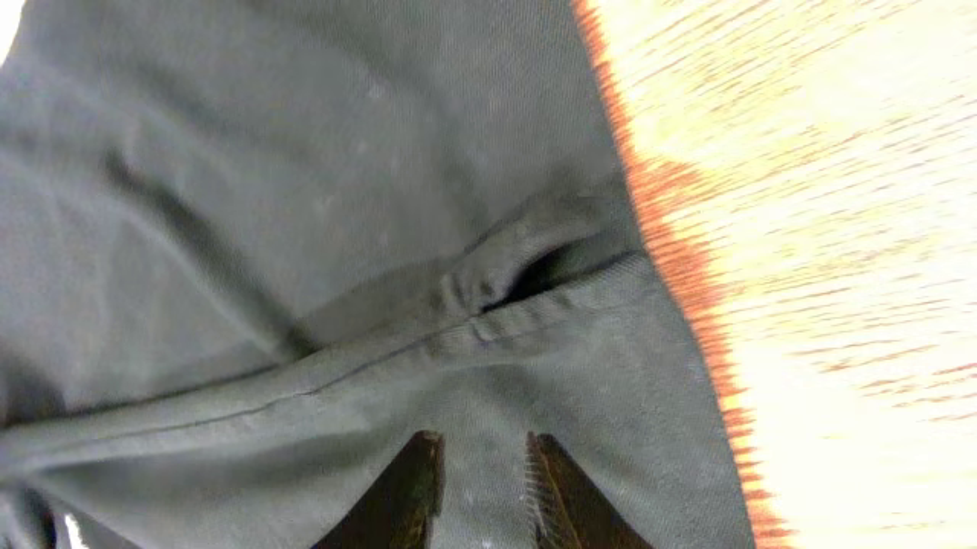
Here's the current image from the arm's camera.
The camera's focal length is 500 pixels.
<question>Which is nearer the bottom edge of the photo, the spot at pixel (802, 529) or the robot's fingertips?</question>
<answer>The spot at pixel (802, 529).</answer>
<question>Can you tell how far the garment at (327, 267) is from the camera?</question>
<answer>180 mm.</answer>
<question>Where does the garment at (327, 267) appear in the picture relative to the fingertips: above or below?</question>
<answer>Above.</answer>
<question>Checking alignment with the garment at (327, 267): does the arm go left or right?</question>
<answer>Left.</answer>
